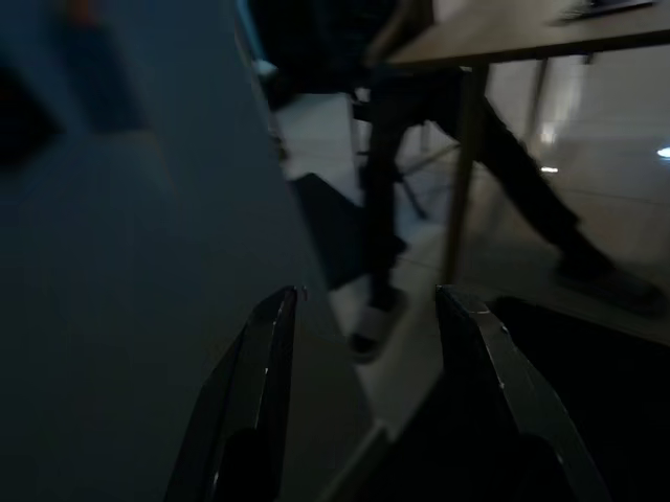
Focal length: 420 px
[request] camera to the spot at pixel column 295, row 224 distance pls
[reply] I'd estimate 22.0 in.
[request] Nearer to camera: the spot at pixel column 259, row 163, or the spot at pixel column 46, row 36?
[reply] The spot at pixel column 46, row 36 is in front.
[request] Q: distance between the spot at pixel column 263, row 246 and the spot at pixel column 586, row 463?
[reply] About 19.2 in, straight-line.
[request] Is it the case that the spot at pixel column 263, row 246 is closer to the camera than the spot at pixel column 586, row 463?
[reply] No
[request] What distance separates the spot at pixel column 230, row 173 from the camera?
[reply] About 18.4 in from the camera.
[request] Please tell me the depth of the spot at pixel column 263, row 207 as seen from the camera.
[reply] Maybe 20.2 in.
